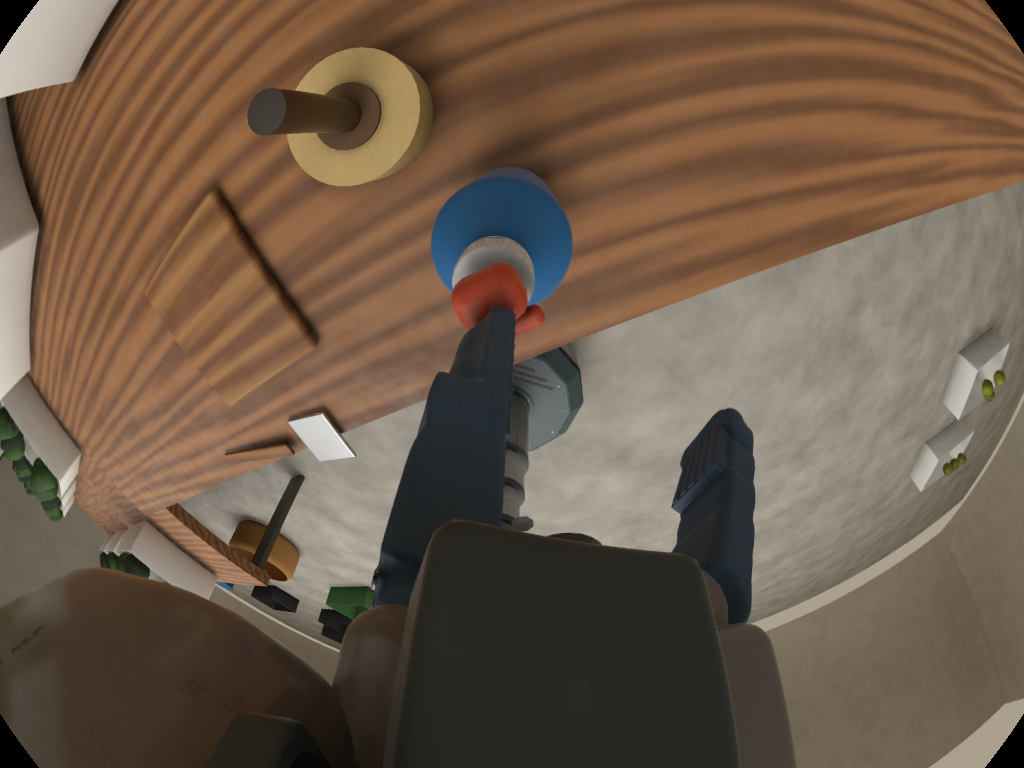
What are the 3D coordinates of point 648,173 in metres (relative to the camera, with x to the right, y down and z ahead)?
(0.137, -0.211, 0.309)

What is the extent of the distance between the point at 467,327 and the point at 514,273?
0.029m

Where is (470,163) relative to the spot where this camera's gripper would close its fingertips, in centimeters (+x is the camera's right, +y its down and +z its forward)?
(-3.8, -20.0, 16.3)

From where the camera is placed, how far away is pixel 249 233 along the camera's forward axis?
34.6 centimetres

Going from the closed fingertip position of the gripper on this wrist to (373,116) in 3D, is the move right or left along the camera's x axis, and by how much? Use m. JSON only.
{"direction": "left", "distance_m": 0.116}

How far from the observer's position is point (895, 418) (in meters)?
1.451

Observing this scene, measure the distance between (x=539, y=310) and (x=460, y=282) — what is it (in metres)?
0.035

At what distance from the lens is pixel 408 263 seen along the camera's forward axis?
37.7 centimetres

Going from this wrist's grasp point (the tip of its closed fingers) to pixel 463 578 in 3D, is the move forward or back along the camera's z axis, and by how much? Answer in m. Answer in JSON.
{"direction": "back", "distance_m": 0.123}

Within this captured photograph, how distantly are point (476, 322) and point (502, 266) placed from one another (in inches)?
0.97

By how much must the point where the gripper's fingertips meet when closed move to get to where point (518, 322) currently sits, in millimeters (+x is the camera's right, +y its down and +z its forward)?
(5, -10, 4)

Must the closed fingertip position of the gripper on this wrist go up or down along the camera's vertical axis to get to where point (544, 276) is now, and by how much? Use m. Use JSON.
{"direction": "up", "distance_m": 0.046}

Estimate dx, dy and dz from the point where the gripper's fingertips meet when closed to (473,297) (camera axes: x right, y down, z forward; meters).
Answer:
(-0.012, -0.018, -0.010)

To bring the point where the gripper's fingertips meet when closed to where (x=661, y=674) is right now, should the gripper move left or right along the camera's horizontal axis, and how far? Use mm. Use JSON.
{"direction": "right", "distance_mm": 16}

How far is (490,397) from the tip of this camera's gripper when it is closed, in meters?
0.062

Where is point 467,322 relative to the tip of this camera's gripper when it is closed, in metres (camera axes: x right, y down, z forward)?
(-0.015, -0.009, -0.004)

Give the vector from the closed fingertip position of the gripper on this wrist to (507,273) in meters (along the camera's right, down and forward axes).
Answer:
(0.001, -0.027, -0.012)

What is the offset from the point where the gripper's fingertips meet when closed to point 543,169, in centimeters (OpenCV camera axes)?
(3.3, -19.3, 16.5)

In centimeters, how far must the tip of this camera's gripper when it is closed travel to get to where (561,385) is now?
99.8

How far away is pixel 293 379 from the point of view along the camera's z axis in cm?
47.6
